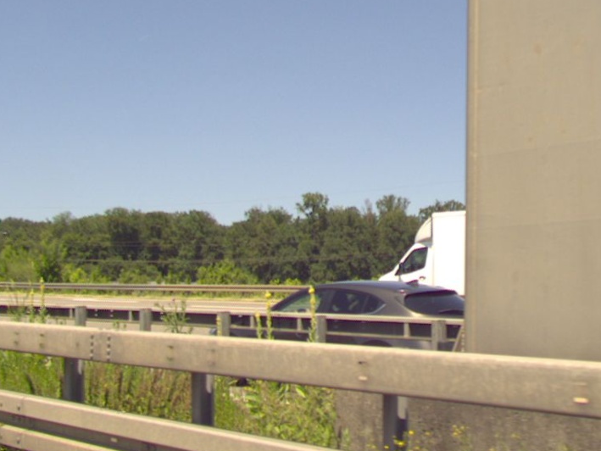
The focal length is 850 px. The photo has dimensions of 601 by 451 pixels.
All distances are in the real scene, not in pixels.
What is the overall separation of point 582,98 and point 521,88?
0.37 meters

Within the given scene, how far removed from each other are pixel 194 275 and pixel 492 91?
154ft

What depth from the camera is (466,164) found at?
4874mm

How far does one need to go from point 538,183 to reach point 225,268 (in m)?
46.7

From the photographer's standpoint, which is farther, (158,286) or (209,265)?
(209,265)

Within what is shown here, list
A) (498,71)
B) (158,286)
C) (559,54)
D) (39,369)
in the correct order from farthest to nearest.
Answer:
1. (158,286)
2. (39,369)
3. (498,71)
4. (559,54)

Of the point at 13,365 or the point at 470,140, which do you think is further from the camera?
the point at 13,365

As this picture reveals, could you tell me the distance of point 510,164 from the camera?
182 inches

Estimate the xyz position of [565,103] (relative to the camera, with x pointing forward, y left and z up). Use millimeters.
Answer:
(4357, -1388, 615)

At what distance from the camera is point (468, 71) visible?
481 centimetres

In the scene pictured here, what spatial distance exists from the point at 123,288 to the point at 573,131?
43242mm

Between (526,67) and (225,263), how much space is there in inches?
1840

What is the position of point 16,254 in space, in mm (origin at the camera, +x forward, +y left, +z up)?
(69673, 22785, -2327)

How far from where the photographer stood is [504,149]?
463cm

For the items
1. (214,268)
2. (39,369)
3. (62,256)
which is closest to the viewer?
(39,369)

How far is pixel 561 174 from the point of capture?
14.3ft

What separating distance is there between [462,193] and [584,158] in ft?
2.43

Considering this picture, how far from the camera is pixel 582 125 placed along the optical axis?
169 inches

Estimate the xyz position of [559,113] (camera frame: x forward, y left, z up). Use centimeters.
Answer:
(442, -137, 58)

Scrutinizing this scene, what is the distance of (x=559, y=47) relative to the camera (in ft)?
14.6

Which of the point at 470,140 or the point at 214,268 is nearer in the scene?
the point at 470,140

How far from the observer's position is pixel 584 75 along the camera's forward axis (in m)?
4.32

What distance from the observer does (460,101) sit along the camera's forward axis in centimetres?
490
